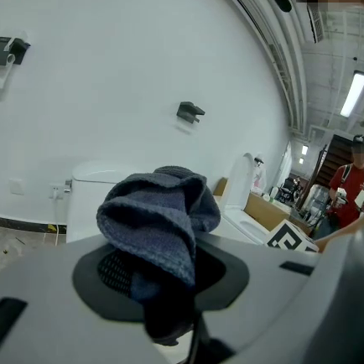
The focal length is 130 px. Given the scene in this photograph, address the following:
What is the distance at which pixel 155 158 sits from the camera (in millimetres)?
840

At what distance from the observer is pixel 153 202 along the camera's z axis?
0.081 meters

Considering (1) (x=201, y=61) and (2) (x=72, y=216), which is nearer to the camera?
(2) (x=72, y=216)

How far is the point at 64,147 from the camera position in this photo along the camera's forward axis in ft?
1.486

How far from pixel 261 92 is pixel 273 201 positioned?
1.452 meters

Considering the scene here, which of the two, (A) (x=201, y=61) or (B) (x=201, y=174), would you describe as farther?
(B) (x=201, y=174)

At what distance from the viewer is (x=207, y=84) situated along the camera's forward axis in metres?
0.833

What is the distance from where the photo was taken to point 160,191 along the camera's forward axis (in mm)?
92

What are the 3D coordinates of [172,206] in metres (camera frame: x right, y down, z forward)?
(-0.006, 0.017, 0.086)

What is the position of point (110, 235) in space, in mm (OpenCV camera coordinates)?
(-42, 34, 66)

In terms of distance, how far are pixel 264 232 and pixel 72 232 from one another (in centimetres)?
127.7

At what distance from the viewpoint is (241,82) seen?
1069mm

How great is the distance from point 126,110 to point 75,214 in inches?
22.57

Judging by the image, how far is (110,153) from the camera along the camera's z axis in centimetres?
63.0

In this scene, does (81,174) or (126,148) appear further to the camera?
(126,148)

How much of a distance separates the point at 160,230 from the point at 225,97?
1.299 m

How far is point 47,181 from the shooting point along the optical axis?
1.492 ft
